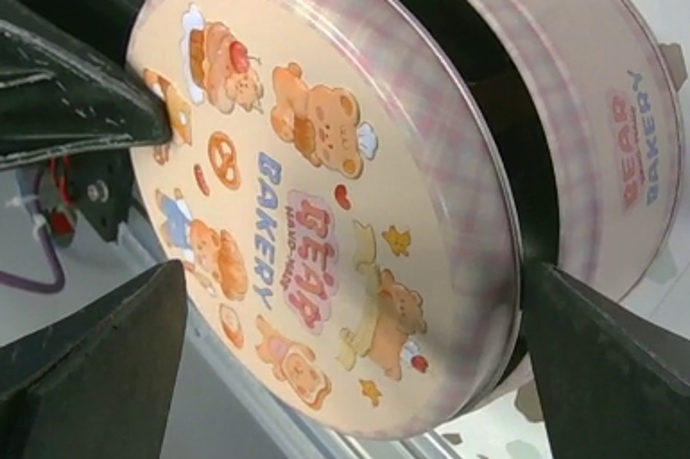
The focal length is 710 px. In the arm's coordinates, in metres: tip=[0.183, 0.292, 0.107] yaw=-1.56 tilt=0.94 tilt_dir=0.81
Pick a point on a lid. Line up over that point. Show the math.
Lid: at (328, 198)
Going straight down, the gripper lands at: (370, 273)
Offset right in the picture ≈ -0.010 m
Offset up in the picture ≈ 0.016 m
Picture right, in the arm's axes = (cos(yaw), sin(yaw)) = (cos(-1.56), sin(-1.56)) = (0.011, -1.000)
Picture up, in the arm's axes = (-sin(yaw), cos(yaw)) = (1.000, 0.011)
Move = offset right × picture right + offset up × picture up = -0.010 × (0.011, -1.000) + 0.016 × (1.000, 0.011) = (0.016, 0.010) m
Goal = tip + move = (0.183, 0.292) + (0.016, 0.010) = (0.199, 0.302) m
Distance to move = √(0.016² + 0.010²) = 0.019 m
Lined up to begin with (within 0.02 m)? 0.019 < 0.02, so yes
